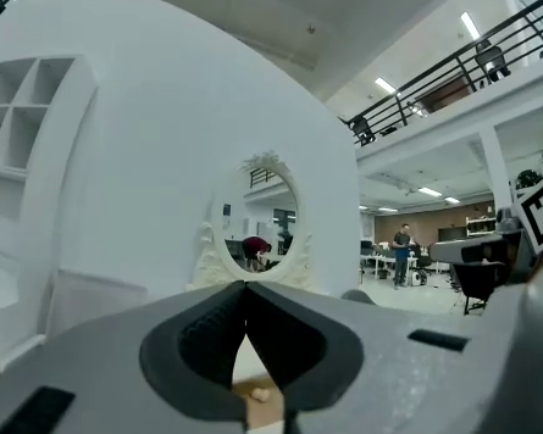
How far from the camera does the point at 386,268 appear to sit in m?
5.68

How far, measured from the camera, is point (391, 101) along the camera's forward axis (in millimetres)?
3095

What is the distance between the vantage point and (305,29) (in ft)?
10.17

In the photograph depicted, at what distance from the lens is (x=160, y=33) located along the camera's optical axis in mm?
748

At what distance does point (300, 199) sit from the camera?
3.589ft

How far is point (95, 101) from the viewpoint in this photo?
0.61 metres

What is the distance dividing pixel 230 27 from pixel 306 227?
5.05 m

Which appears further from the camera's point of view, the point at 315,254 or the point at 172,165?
the point at 315,254

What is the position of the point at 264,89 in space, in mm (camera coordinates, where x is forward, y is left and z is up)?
(1065, 25, 849)

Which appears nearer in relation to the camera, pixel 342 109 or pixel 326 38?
pixel 326 38

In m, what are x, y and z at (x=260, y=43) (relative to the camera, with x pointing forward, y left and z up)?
(3.508, 0.108, 4.389)

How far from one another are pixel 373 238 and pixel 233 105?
722.5 centimetres

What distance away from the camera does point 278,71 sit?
115.5 centimetres

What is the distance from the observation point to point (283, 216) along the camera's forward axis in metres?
1.06

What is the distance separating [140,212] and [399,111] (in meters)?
3.99

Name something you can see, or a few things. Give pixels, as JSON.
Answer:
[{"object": "drawer", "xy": [261, 404]}]

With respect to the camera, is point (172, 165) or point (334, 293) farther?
point (334, 293)

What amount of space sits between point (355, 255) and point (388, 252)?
545.7 centimetres
